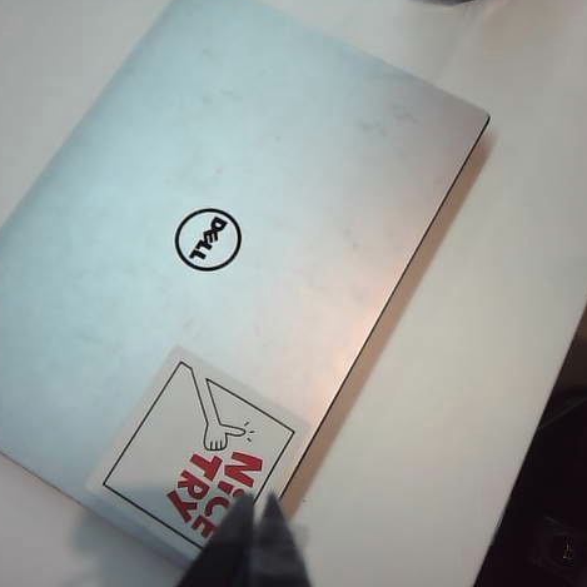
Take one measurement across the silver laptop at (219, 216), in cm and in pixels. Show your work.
Real size: about 31.8 cm
Opposite edges: (58, 486), (326, 38)
Size in pixels = sqrt((326 - 58)^2 + (486 - 38)^2) = 522 px
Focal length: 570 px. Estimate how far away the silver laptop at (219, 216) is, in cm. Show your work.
Depth = focal length * real size / size in pixels = 570 * 31.8 / 522 = 34.7 cm
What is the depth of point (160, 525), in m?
0.305
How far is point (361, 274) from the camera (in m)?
0.339
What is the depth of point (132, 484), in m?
0.309
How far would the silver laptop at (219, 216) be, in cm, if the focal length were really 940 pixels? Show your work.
Depth = focal length * real size / size in pixels = 940 * 31.8 / 522 = 57.3 cm
